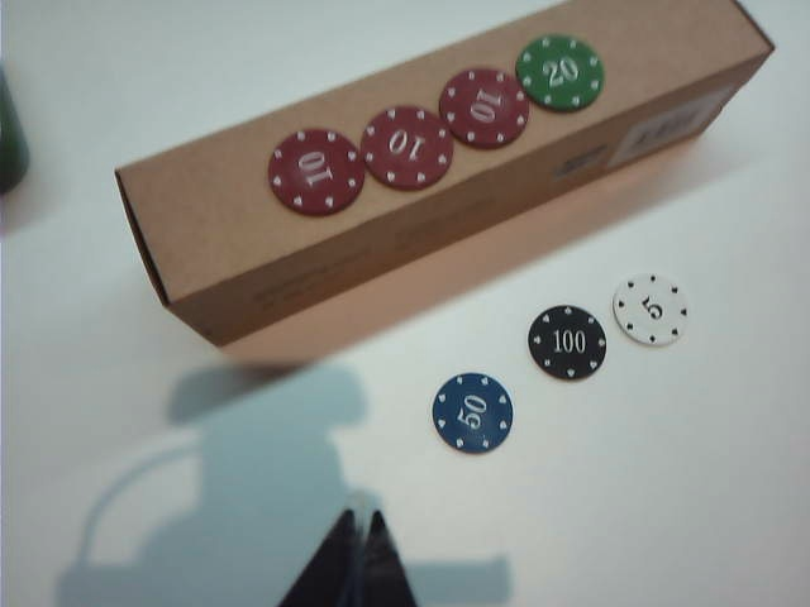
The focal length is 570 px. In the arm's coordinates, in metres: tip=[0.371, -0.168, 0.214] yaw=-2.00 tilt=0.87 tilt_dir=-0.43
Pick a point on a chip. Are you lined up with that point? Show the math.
Chip: at (471, 410)
Where the gripper would land, going straight down: (390, 528)
Offset right in the picture ≈ 0.037 m
Offset up in the picture ≈ 0.054 m
Picture right, in the arm's axes = (cos(yaw), sin(yaw)) = (cos(-2.00), sin(-2.00)) = (-0.416, -0.909)
Picture up, in the arm's axes = (-sin(yaw), cos(yaw)) = (0.909, -0.416)
Move = offset right × picture right + offset up × picture up = 0.037 × (-0.416, -0.909) + 0.054 × (0.909, -0.416) = (0.034, -0.056) m
Goal = tip + move = (0.371, -0.168) + (0.034, -0.056) = (0.405, -0.224) m
Distance to move = √(0.034² + (-0.056)²) = 0.066 m
Lined up (within 0.02 m)? 0.066 ≥ 0.02, so no
